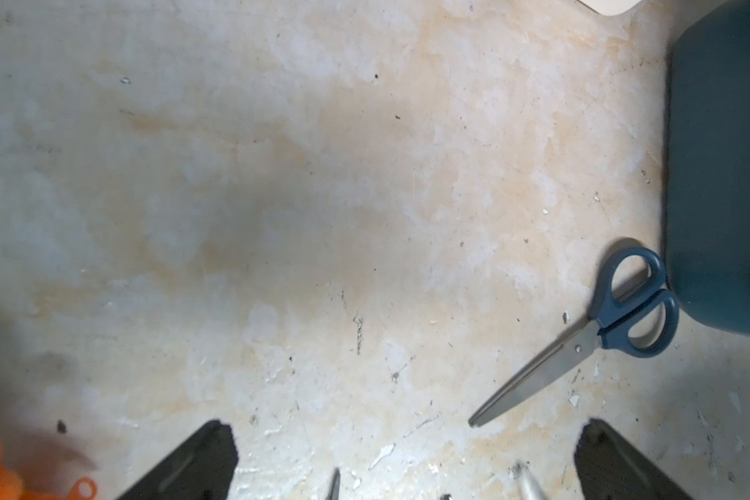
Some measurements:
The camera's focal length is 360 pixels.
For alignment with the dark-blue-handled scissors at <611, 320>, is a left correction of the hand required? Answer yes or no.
No
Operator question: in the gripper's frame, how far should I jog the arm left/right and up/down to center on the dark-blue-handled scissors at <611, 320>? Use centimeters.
Right 12.2 cm and down 5.9 cm
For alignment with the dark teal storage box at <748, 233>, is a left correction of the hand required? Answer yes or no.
No
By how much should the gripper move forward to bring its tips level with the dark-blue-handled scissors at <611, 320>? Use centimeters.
11.4 cm
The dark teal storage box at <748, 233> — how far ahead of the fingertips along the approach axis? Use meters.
0.124 m
